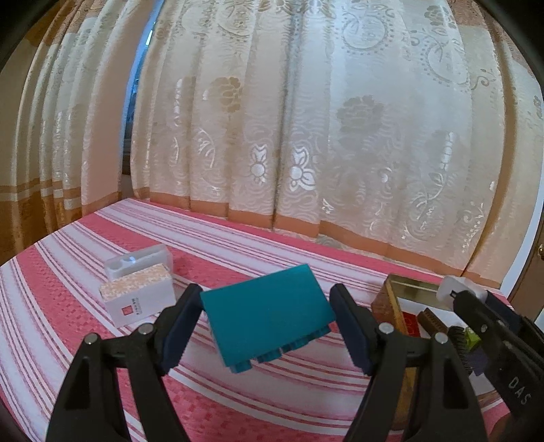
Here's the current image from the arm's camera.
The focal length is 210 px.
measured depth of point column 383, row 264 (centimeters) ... 37
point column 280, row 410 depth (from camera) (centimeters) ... 12
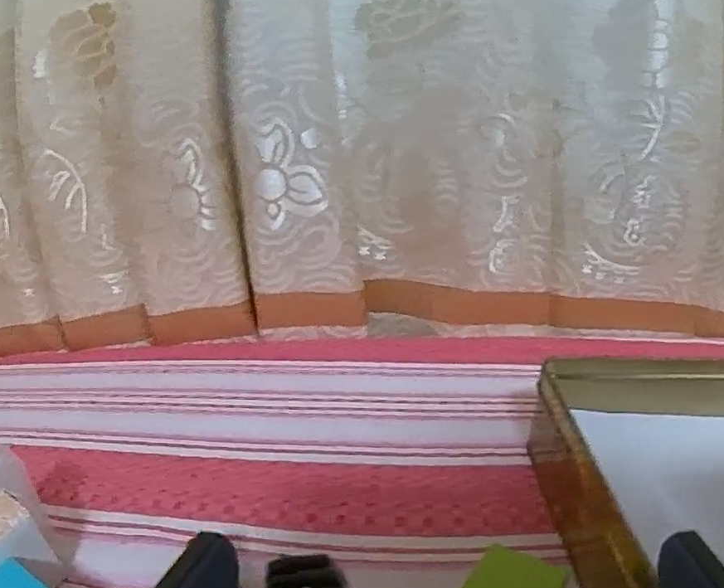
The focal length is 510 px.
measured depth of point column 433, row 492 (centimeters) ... 24
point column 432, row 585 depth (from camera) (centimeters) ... 18
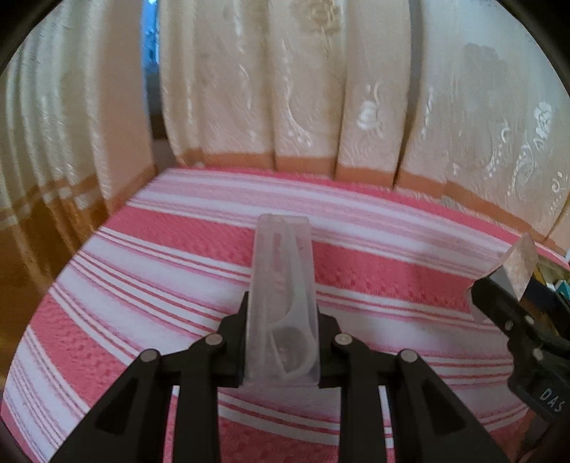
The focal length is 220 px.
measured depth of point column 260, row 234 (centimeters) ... 9
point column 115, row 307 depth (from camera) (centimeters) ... 14
